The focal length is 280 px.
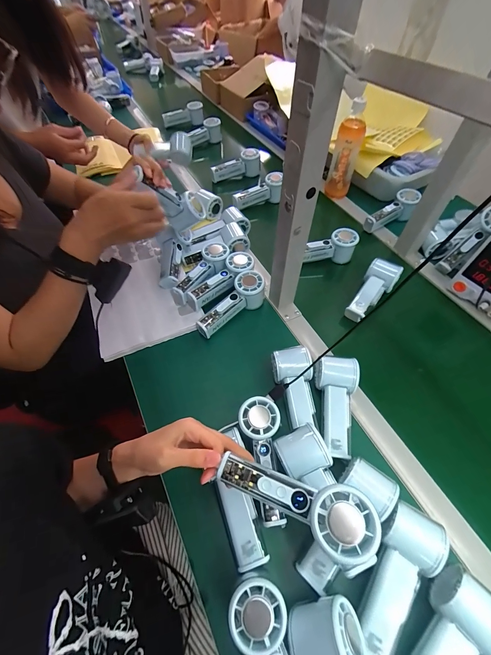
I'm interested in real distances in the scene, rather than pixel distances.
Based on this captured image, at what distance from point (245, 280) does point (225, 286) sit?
0.152ft

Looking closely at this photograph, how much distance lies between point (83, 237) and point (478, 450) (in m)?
0.975

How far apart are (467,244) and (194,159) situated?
943 mm

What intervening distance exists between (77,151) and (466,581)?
1016mm

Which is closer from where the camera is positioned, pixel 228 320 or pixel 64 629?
pixel 64 629

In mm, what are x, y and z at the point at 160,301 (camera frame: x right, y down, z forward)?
(-170, -50, 562)

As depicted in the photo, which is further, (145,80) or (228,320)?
(145,80)

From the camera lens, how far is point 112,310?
0.498 meters

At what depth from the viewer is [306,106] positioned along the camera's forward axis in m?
0.299

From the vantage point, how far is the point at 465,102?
21.8 centimetres

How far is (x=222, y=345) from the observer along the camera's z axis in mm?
552

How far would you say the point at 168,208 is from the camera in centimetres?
51.5

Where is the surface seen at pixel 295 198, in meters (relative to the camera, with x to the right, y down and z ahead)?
(0.066, -0.169, 0.371)

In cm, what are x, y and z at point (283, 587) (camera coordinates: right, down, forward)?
(4.5, 30.9, 33.9)

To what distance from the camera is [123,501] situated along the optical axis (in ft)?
1.064

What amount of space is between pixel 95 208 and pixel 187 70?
1796mm

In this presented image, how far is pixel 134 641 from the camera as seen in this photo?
32.7 cm

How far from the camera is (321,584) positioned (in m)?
0.319

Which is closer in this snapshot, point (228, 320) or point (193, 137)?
point (228, 320)

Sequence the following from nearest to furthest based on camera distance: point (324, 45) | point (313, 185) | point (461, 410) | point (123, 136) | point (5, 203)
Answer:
point (324, 45) < point (313, 185) < point (5, 203) < point (461, 410) < point (123, 136)

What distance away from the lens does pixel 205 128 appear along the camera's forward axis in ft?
3.324

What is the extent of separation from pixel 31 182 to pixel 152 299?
0.347 metres

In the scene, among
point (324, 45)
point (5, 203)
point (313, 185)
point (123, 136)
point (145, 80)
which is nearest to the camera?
point (324, 45)
